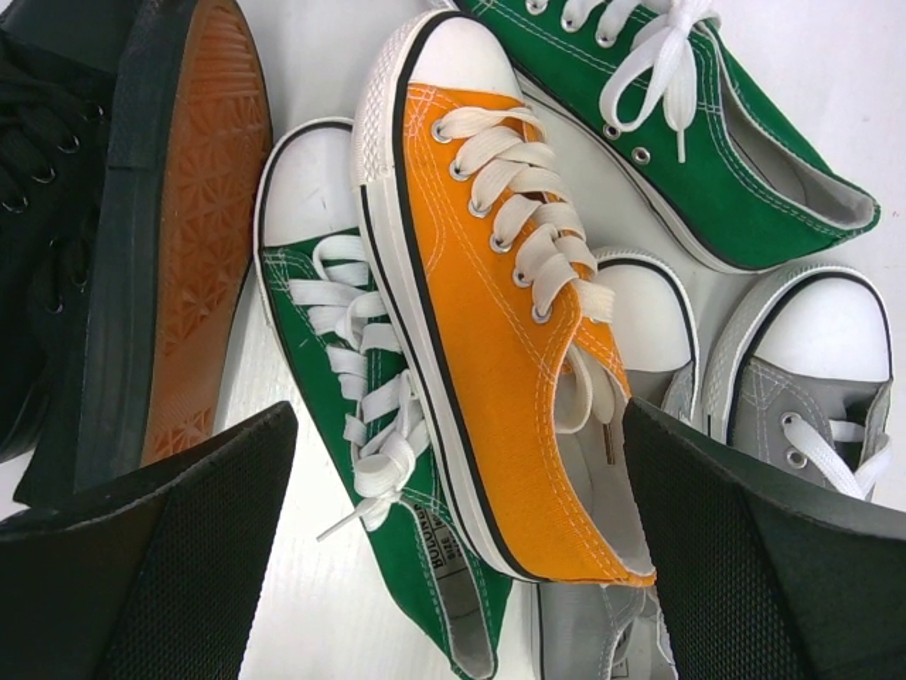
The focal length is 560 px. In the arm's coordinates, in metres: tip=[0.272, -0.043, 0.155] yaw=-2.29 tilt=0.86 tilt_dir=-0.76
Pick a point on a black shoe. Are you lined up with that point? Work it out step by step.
Black shoe: pixel (133, 390)
Going straight down, the gripper lands at: (449, 387)
Offset right in the picture ~ -0.123 m
Offset up in the picture ~ 0.000 m
Picture right, in the arm's axes = (cos(yaw), sin(yaw)) = (cos(-2.29), sin(-2.29)) = (-0.659, -0.752)
Picture up, in the arm's axes = (-sin(yaw), cos(yaw)) = (0.752, -0.659)
Move = offset right * picture right + offset up * picture up = -0.123 * (-0.659, -0.752) + 0.000 * (0.752, -0.659) = (0.081, 0.092) m
Target = tip + move = (0.272, -0.043) + (0.081, 0.092) = (0.353, 0.049) m
Length of the move = sqrt(0.081**2 + 0.092**2) = 0.123 m
Lined up (within 0.02 m)? 0.123 >= 0.02, so no
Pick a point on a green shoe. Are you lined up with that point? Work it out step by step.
Green shoe: pixel (753, 201)
Going straight down, the gripper lands at: (449, 387)
Offset right in the picture ~ 0.132 m
Offset up in the picture ~ 0.077 m
Picture right, in the arm's axes = (cos(yaw), sin(yaw)) = (cos(-2.29), sin(-2.29)) = (-0.659, -0.752)
Picture up, in the arm's axes = (-sin(yaw), cos(yaw)) = (0.752, -0.659)
Move = offset right * picture right + offset up * picture up = 0.132 * (-0.659, -0.752) + 0.077 * (0.752, -0.659) = (-0.029, -0.150) m
Target = tip + move = (0.272, -0.043) + (-0.029, -0.150) = (0.243, -0.193) m
Length of the move = sqrt((-0.029)**2 + (-0.150)**2) = 0.153 m
Lined up (within 0.02 m)? 0.153 >= 0.02, so no
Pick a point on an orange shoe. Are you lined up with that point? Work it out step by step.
Orange shoe: pixel (483, 261)
Going straight down, the gripper lands at: (449, 387)
Offset right in the picture ~ 0.013 m
Offset up in the picture ~ 0.049 m
Picture right, in the arm's axes = (cos(yaw), sin(yaw)) = (cos(-2.29), sin(-2.29)) = (-0.659, -0.752)
Picture up, in the arm's axes = (-sin(yaw), cos(yaw)) = (0.752, -0.659)
Move = offset right * picture right + offset up * picture up = 0.013 * (-0.659, -0.752) + 0.049 * (0.752, -0.659) = (0.028, -0.042) m
Target = tip + move = (0.272, -0.043) + (0.028, -0.042) = (0.300, -0.085) m
Length of the move = sqrt(0.028**2 + (-0.042)**2) = 0.050 m
Lined up (within 0.02 m)? 0.050 >= 0.02, so no
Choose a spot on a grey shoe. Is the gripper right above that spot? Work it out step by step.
Grey shoe: pixel (592, 631)
Going straight down, the gripper lands at: (449, 387)
Offset right in the picture ~ 0.067 m
Offset up in the picture ~ -0.121 m
Picture right, in the arm's axes = (cos(yaw), sin(yaw)) = (cos(-2.29), sin(-2.29)) = (-0.659, -0.752)
Picture up, in the arm's axes = (-sin(yaw), cos(yaw)) = (0.752, -0.659)
Move = offset right * picture right + offset up * picture up = 0.067 * (-0.659, -0.752) + (-0.121) * (0.752, -0.659) = (-0.135, 0.029) m
Target = tip + move = (0.272, -0.043) + (-0.135, 0.029) = (0.137, -0.014) m
Length of the move = sqrt((-0.135)**2 + 0.029**2) = 0.138 m
Lined up (within 0.02 m)? 0.138 >= 0.02, so no
